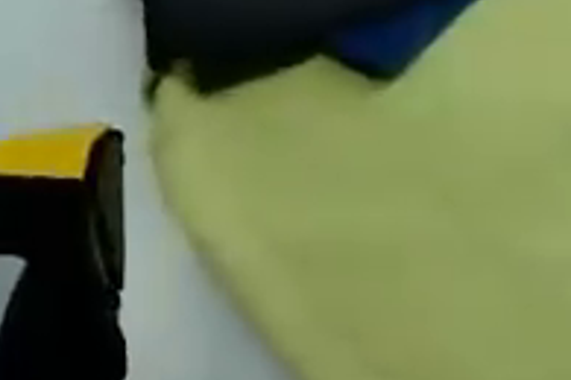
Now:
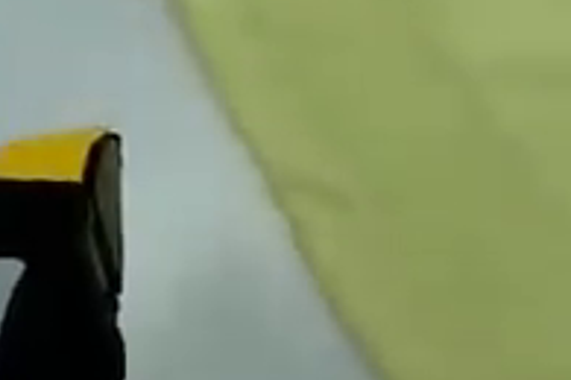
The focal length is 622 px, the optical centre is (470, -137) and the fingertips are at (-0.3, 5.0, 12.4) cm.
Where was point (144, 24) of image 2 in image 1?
[171, 278]
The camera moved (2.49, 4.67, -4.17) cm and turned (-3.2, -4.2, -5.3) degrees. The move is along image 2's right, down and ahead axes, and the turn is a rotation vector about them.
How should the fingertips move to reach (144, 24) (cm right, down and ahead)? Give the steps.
Match in image 1: (171, 278)
Lens distortion: too large to triangulate
Estimated depth ≈ 18.6 cm
Right of the camera ≈ -11.1 cm
Down from the camera ≈ 5.5 cm
From the fingertips = (right, down, depth) − fingertips = (-11.1, 5.5, 18.6) − (-0.3, 5.0, 12.4) = (-10.8, 0.5, 6.2) cm
Is that point where the fingertips would close? no
